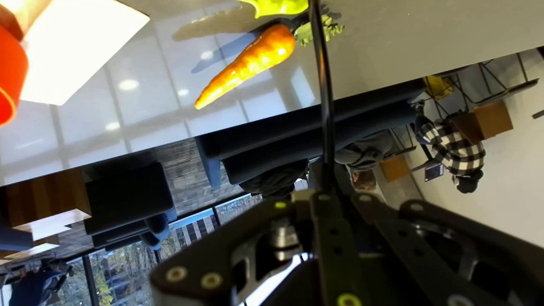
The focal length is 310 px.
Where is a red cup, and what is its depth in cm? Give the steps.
Pixel: (14, 60)
Edges: (14, 37), (14, 117)
Span in the image = 117 - 37 = 80 px
True span ~ 5.7 cm
Distance from the camera = focal length * true span / span in the image = 310 * 5.7 / 80 = 22.1 cm
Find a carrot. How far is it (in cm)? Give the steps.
Pixel: (270, 48)
Edges: (209, 104), (290, 31)
Span in the image = sqrt((290 - 209)**2 + (104 - 31)**2) = 109 px
True span ~ 12.4 cm
Distance from the camera = focal length * true span / span in the image = 310 * 12.4 / 109 = 35.3 cm
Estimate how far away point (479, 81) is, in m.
3.457
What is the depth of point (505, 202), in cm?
361.1
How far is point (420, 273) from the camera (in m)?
0.079
